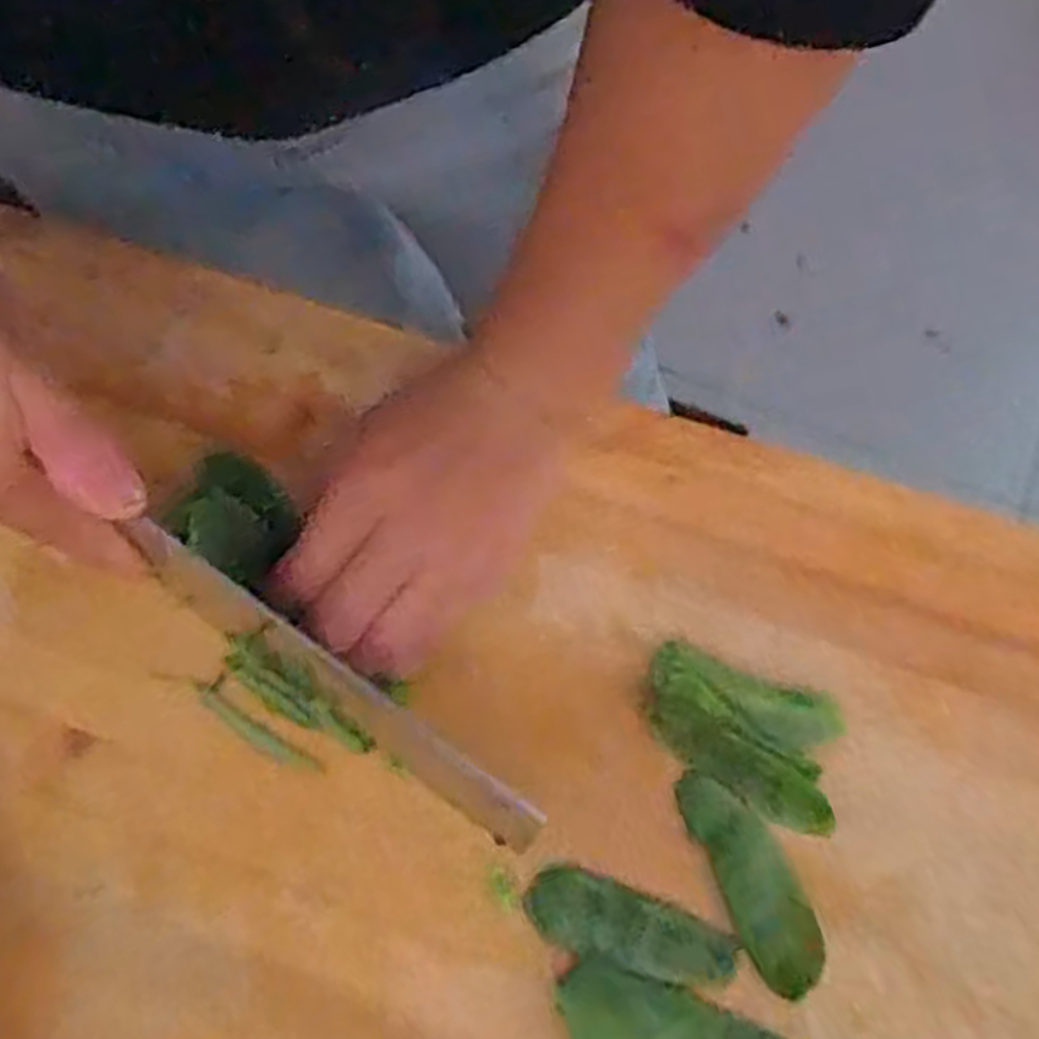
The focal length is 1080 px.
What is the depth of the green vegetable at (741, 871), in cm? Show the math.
Edges: (690, 770), (804, 997)
Real size ≈ 8.1 cm
Apparent size = √((804 - 690)² + (997 - 770)²) = 254 px
Depth = focal length × real size / apparent size = 1080 × 8.1 / 254 = 34.4 cm
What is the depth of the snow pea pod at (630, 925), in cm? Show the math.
Edges: (526, 892), (736, 967)
Real size ≈ 7.0 cm
Apparent size = √((736 - 526)² + (967 - 892)²) = 223 px
Depth = focal length × real size / apparent size = 1080 × 7.0 / 223 = 33.9 cm
